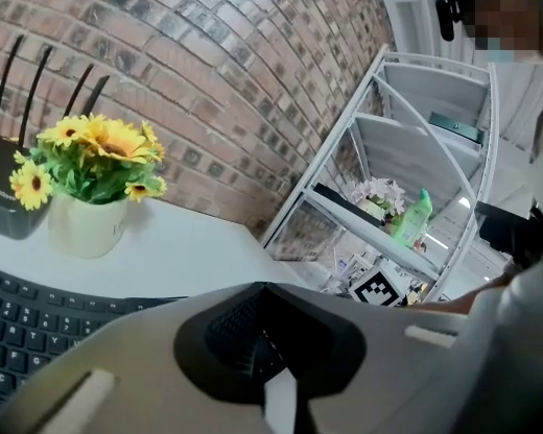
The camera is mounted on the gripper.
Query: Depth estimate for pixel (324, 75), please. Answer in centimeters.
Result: 45.5cm, roughly.
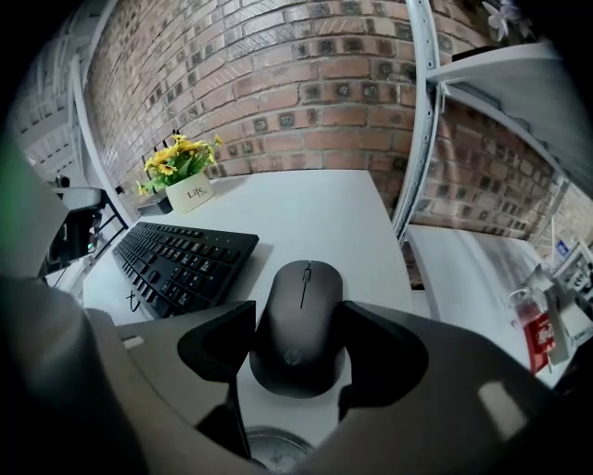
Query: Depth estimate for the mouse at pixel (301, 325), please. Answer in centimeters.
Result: 8.1cm, roughly.
